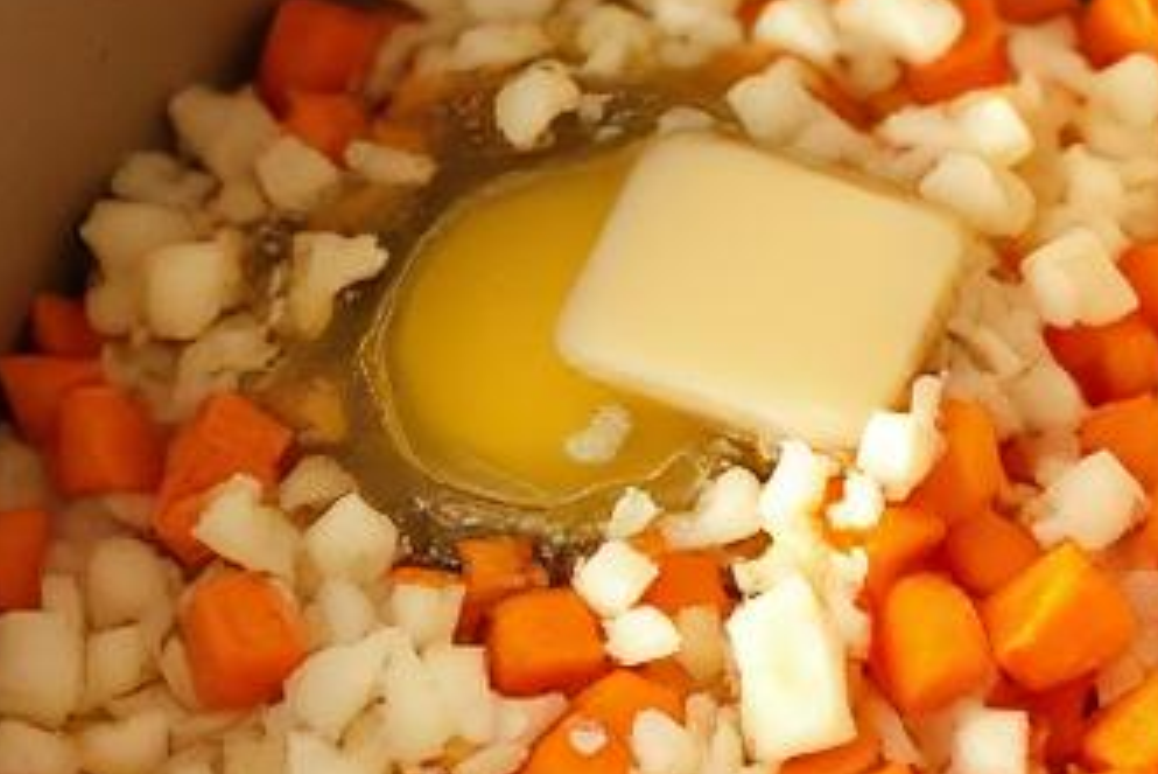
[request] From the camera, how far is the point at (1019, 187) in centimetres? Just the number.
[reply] 59.6
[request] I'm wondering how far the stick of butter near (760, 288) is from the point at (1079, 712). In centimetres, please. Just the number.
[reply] 6.8
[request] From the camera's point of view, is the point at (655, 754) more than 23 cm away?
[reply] Yes
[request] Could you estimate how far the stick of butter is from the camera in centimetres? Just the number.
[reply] 57.9
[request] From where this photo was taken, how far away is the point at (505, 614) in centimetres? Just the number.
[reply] 56.5
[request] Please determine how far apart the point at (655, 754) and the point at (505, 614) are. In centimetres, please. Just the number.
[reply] 2.7
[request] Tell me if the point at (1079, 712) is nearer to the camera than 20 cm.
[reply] No
